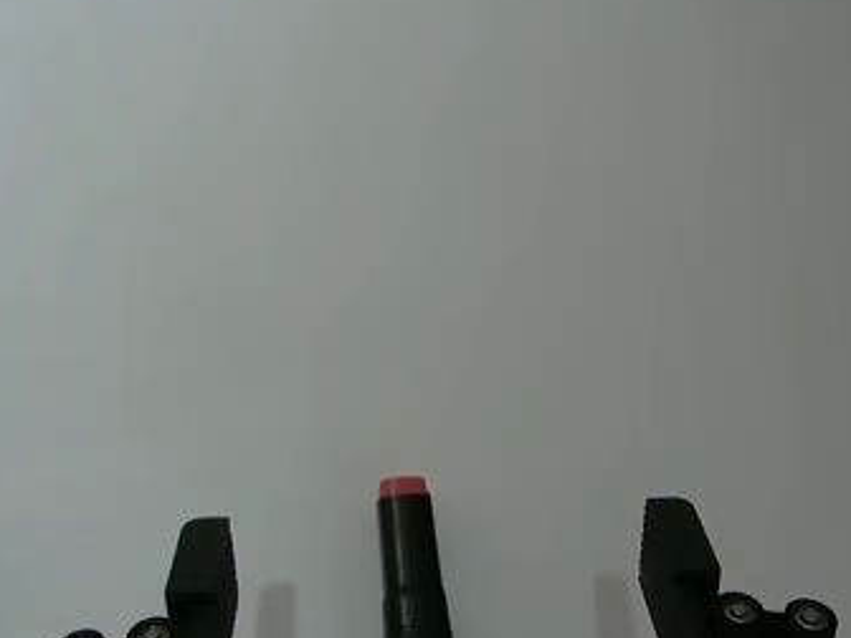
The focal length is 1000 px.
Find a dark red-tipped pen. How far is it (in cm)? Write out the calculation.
Position in the image: (416, 613)
Opposite edges: (384, 616), (447, 609)
Size in the image = sqrt((447 - 384)^2 + (616 - 609)^2) = 63 px
Physical size ≈ 1.5 cm
Depth = focal length * physical size / size in the image = 1000 * 1.5 / 63 = 23.8 cm
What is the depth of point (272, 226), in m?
0.31
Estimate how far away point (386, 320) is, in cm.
29.9
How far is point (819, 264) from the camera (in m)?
0.34
